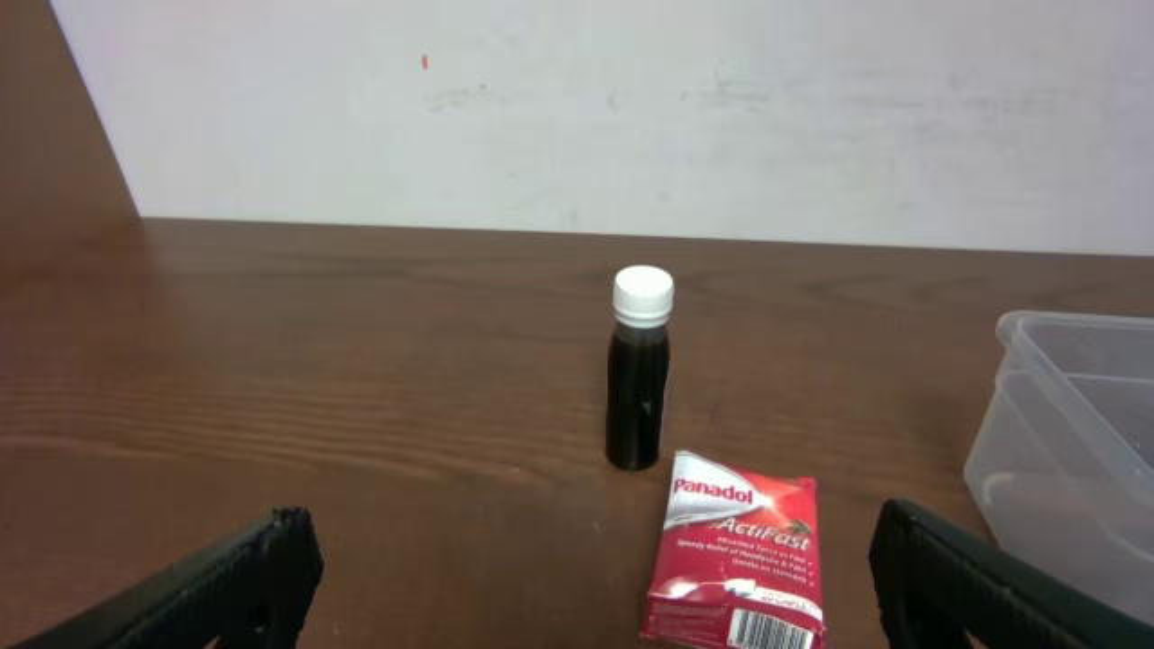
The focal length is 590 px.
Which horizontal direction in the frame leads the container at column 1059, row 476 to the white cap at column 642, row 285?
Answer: Left.
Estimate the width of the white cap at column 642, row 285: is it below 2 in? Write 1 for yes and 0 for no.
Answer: 1
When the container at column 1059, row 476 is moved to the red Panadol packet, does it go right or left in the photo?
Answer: Left.
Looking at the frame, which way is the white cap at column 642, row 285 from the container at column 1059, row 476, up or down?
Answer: Up.
